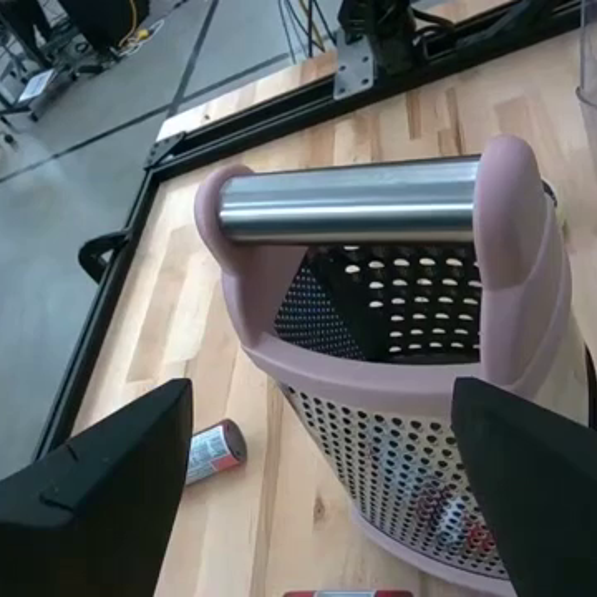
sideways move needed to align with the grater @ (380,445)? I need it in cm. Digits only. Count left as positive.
-2.9

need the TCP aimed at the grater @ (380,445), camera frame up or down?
down

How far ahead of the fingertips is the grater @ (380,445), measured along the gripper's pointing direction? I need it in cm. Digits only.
7.6

